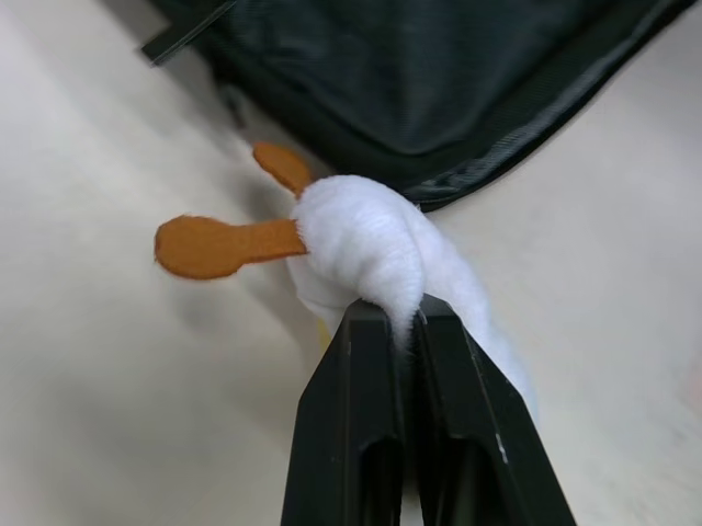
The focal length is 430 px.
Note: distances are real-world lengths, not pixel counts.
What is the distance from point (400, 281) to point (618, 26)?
0.578 ft

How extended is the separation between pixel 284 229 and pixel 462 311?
44 mm

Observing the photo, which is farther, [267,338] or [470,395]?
[267,338]

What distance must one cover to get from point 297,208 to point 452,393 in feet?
0.19

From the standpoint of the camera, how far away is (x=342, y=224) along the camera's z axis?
0.300 feet

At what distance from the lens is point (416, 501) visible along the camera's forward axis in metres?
0.07

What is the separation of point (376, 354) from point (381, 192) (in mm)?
43

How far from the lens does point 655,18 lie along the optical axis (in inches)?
7.52

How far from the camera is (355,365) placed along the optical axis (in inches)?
2.61

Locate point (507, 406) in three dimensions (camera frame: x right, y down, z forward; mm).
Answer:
(23, 22, 63)

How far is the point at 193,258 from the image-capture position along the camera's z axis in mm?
98

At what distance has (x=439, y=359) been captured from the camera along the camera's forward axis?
0.07 metres

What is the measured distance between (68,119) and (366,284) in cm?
14.3

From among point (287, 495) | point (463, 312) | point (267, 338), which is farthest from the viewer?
point (267, 338)

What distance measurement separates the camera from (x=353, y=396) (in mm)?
63

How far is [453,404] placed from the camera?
61mm

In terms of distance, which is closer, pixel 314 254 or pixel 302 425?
pixel 302 425

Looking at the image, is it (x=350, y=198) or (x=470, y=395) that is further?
(x=350, y=198)

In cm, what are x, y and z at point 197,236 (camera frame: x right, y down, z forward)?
(-3.5, -0.5, 10.0)

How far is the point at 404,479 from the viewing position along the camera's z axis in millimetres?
69

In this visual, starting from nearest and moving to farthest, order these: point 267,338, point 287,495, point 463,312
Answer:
point 287,495 < point 463,312 < point 267,338

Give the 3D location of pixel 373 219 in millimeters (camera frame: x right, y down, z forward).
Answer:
(5, -8, 91)
